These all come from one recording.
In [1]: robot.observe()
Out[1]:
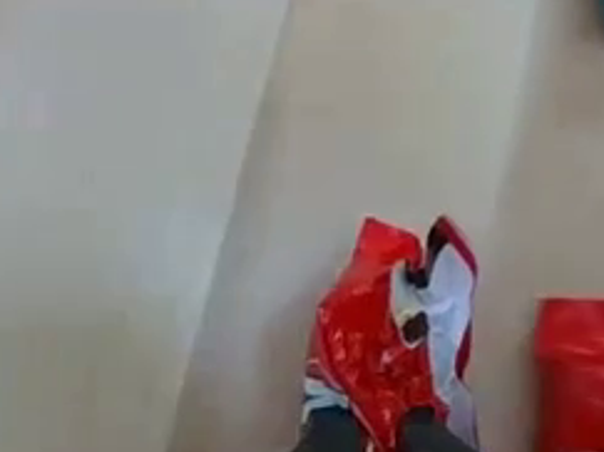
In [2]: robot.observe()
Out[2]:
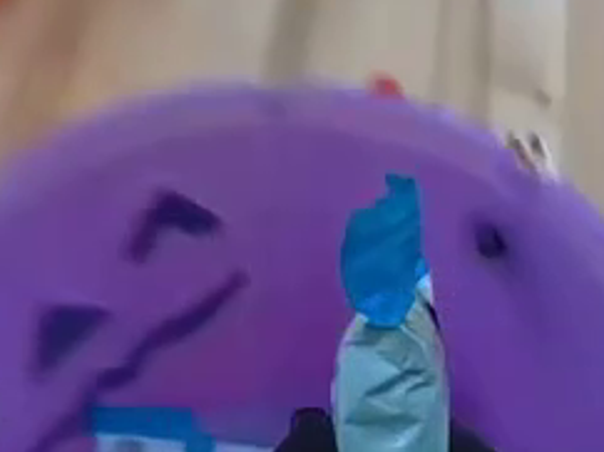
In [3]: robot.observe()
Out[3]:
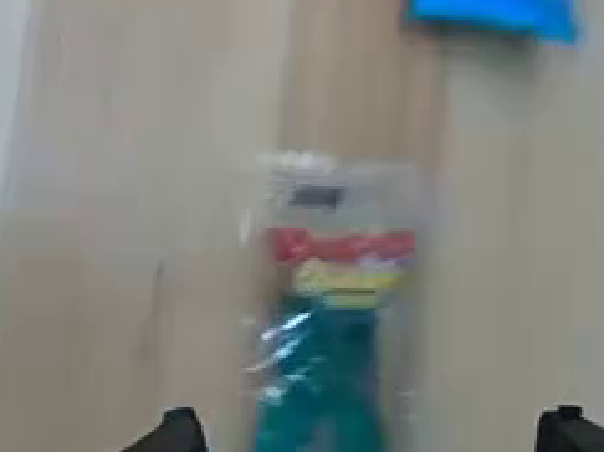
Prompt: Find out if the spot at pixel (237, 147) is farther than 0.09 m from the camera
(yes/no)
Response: yes

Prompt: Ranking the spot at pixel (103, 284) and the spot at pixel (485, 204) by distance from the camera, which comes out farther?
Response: the spot at pixel (485, 204)

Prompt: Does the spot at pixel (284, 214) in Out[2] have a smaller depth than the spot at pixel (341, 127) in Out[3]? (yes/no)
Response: no

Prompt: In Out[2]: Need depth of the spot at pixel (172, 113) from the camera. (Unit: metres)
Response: 0.181 m

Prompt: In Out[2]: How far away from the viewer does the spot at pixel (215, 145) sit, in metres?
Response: 0.191 m

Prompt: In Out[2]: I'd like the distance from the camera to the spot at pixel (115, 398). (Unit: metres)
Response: 0.252 m

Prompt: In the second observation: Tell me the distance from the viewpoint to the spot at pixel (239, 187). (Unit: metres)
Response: 0.205 m

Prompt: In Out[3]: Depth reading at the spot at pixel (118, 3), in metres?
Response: 0.135 m

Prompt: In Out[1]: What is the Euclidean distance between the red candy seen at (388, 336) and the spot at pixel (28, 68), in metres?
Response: 0.070 m

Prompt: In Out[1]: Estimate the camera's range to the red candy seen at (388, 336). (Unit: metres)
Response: 0.114 m

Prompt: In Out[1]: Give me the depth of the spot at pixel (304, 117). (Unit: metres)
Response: 0.140 m

